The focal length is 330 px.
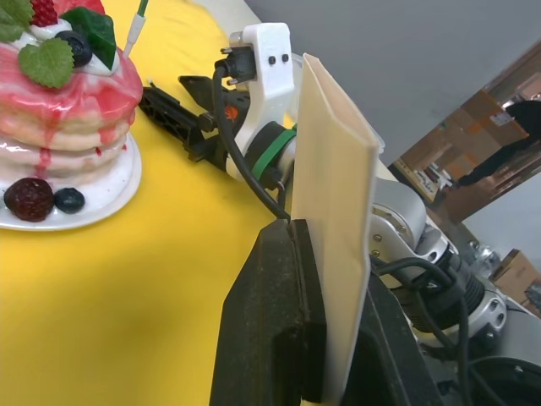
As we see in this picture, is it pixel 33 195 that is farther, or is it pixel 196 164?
pixel 196 164

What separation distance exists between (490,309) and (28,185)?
0.928 feet

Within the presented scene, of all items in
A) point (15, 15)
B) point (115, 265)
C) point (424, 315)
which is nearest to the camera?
point (15, 15)

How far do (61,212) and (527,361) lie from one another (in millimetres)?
282

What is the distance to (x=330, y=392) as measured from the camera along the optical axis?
60mm

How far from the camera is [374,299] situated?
0.216 ft

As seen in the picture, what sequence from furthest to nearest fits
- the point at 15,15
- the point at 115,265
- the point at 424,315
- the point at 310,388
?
the point at 424,315
the point at 115,265
the point at 15,15
the point at 310,388

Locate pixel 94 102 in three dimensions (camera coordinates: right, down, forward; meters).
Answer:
(-0.079, -0.047, 0.149)

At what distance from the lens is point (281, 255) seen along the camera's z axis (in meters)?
0.07

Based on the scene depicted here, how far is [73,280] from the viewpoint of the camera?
16.3 centimetres

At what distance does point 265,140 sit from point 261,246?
0.559ft

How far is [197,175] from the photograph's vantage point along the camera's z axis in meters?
0.26

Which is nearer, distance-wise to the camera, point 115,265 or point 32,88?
point 32,88

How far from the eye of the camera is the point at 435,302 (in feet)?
0.73

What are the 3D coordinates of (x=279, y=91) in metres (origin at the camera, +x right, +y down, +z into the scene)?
(0.005, -0.081, 0.233)

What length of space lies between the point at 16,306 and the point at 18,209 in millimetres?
42

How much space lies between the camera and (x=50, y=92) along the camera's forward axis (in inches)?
5.31

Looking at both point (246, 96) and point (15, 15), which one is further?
point (246, 96)

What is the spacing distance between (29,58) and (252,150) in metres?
0.14

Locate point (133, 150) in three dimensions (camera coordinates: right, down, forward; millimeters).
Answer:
(-90, -38, 218)

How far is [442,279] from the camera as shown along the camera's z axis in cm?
21.6

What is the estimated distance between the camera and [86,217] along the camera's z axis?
0.17m
